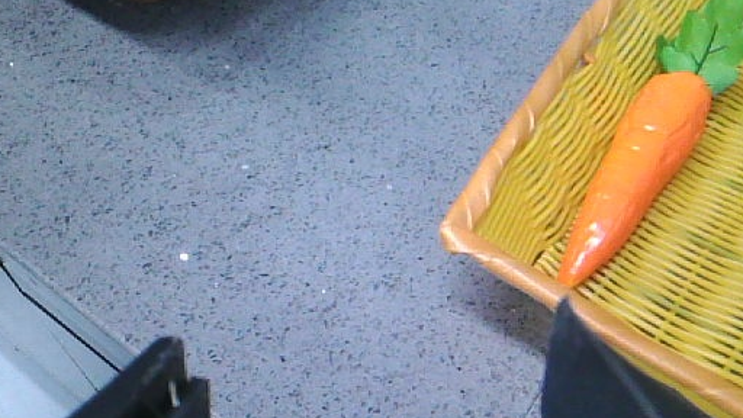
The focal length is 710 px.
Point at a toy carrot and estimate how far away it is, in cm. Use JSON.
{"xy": [659, 131], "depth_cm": 35.9}
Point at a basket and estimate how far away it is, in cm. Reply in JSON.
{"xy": [711, 299], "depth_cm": 34.1}
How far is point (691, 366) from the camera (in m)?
0.261
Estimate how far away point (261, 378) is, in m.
0.322
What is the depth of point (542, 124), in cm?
33.6
